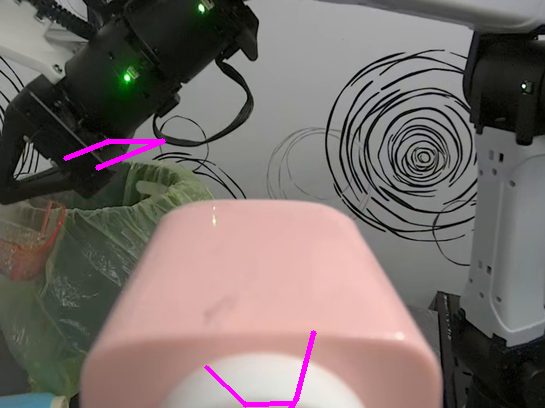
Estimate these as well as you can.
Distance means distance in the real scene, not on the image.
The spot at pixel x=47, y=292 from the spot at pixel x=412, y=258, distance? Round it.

Around 24 inches

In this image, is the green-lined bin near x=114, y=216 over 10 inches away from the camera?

Yes

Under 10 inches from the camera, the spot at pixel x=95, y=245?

No

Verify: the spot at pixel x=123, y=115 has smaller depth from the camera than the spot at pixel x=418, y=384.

No

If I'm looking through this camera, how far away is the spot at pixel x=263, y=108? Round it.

Around 32 inches

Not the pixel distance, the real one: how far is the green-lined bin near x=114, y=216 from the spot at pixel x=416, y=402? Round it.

Around 15 inches

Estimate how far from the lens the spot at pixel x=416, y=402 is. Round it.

Around 3 inches

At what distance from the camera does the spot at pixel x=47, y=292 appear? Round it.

Around 15 inches

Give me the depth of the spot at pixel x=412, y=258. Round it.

Around 31 inches

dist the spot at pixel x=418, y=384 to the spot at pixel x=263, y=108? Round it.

Around 30 inches

